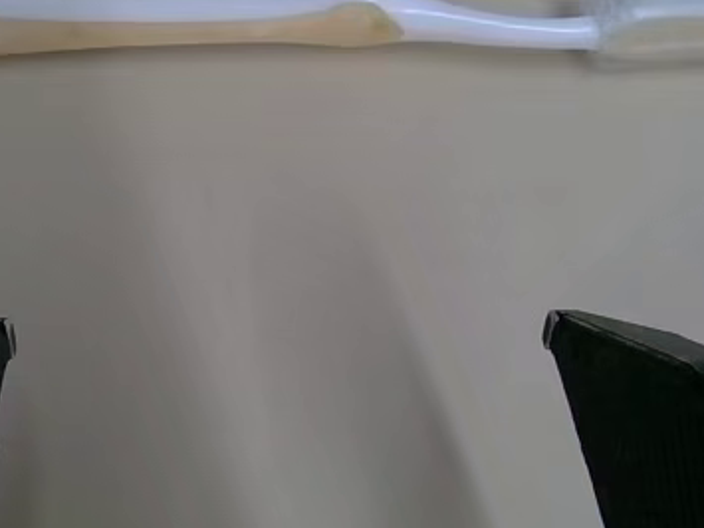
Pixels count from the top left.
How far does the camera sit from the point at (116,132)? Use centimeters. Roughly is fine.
Around 17 centimeters.

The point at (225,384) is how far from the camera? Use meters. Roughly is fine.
Around 0.14 meters.

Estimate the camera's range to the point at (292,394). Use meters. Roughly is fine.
Around 0.14 meters.

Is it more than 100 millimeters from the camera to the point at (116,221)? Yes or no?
Yes.

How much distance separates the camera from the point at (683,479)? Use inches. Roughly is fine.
Around 3 inches.

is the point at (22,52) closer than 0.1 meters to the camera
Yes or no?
No.

